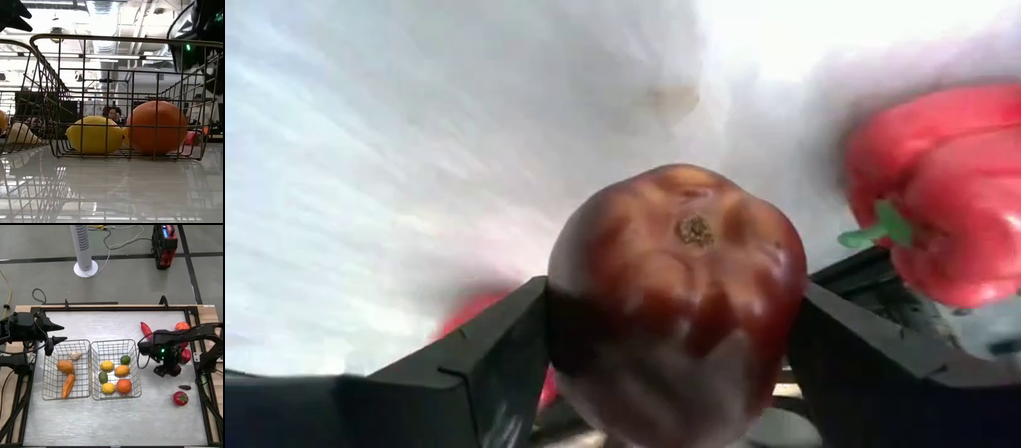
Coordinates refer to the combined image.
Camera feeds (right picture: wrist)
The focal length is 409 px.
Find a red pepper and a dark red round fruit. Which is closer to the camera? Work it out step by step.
Red pepper: at (940, 187), depth ≈ 12.3 cm
Dark red round fruit: at (676, 299), depth ≈ 7.5 cm
Comparison: 7.5 < 12.3
Closer: dark red round fruit
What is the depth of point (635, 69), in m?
0.137
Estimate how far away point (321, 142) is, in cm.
15.0
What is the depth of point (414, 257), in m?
0.202
